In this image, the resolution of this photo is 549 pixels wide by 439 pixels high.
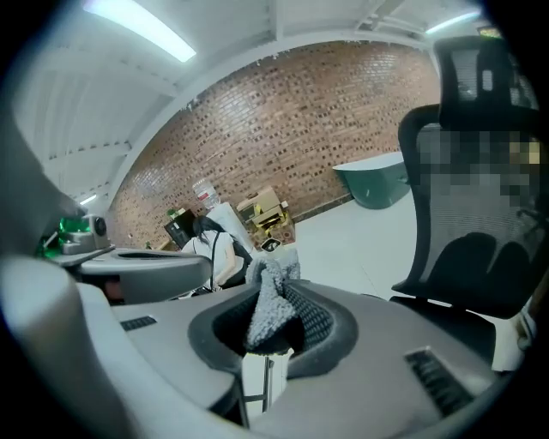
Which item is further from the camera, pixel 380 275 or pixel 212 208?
pixel 212 208

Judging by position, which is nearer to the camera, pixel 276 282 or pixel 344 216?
pixel 276 282

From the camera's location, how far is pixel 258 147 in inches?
63.94

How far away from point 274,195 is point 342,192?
1054 mm

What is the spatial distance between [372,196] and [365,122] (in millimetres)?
1112

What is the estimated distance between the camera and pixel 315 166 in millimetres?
1690

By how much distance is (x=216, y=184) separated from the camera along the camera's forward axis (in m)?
1.866

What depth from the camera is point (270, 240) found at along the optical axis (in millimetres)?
1663

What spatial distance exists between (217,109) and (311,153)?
57.53 inches

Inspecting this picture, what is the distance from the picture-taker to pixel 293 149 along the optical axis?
1.612 metres

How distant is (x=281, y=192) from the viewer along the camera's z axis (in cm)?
187.3

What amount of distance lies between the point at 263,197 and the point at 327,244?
95.3 centimetres

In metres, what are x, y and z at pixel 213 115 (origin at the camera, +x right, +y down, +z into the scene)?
(-0.856, -1.442, 1.435)

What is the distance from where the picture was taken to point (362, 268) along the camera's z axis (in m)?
0.993

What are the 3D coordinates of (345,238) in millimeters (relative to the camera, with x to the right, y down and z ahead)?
(801, 234, 1352)

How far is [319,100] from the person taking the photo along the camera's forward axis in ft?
4.294

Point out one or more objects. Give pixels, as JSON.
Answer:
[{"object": "grey fluffy cloth", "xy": [268, 297]}]

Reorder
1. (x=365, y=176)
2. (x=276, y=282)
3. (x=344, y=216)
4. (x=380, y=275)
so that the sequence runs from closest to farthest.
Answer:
(x=276, y=282)
(x=380, y=275)
(x=365, y=176)
(x=344, y=216)
